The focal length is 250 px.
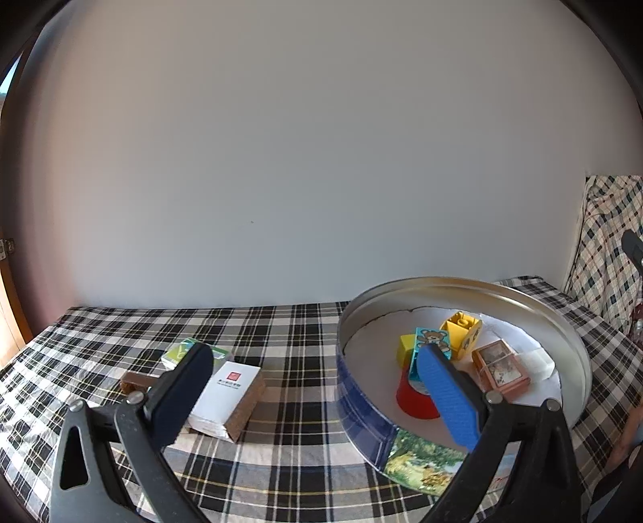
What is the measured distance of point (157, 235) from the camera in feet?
1.18

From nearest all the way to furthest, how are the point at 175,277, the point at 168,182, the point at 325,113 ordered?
1. the point at 325,113
2. the point at 168,182
3. the point at 175,277

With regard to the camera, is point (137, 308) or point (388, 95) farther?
point (137, 308)

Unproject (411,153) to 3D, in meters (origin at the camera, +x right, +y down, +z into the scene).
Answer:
(0.151, -0.190, 0.329)

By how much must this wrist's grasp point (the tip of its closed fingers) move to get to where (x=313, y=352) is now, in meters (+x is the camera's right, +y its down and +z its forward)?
(0.000, 0.056, 0.151)

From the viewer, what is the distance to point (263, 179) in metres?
0.34

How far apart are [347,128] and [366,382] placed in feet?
1.10

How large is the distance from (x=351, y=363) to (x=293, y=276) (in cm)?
18.7

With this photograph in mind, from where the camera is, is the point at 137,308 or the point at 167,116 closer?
the point at 167,116

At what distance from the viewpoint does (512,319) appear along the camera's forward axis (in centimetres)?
24.6

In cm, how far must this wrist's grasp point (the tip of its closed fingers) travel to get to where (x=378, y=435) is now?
7.3

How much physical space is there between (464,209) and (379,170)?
0.17 metres

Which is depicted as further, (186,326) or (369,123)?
(186,326)

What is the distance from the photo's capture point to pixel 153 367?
0.24 m

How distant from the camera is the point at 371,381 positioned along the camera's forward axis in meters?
0.22

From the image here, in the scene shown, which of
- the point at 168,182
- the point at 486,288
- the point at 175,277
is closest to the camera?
the point at 486,288

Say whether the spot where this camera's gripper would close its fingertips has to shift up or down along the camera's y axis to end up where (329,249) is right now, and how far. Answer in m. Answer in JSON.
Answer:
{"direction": "up", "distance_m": 0.075}

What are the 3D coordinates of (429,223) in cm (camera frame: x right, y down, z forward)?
(19.0, -8.5, 36.8)

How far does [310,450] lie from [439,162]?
1.376 ft

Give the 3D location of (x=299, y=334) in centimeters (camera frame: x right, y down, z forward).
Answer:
(-1.9, 7.8, 31.8)

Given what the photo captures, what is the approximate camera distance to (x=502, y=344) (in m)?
0.20

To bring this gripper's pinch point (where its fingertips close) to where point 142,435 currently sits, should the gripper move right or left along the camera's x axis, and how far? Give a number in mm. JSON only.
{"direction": "left", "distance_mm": 47}

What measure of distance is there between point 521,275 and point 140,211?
0.79 meters

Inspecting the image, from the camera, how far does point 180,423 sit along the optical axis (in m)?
0.07

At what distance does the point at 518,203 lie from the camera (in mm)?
355

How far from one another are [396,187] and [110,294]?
0.58 m

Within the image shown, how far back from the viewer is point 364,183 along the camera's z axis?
0.34m
